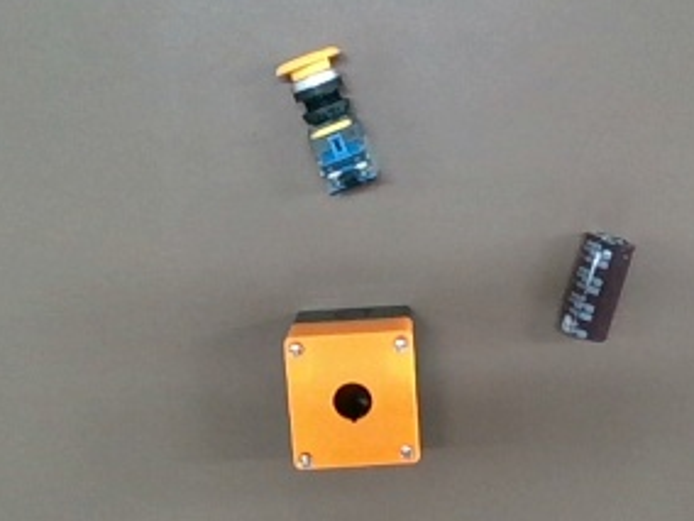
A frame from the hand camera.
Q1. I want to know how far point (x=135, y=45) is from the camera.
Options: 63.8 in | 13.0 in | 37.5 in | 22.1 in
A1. 22.1 in

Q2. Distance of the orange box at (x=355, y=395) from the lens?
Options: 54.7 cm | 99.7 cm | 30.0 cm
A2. 54.7 cm

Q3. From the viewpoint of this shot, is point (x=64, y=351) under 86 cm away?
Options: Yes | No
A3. Yes

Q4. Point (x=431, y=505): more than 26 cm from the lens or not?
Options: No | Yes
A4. Yes

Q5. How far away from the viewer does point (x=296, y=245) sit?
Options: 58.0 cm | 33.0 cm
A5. 58.0 cm

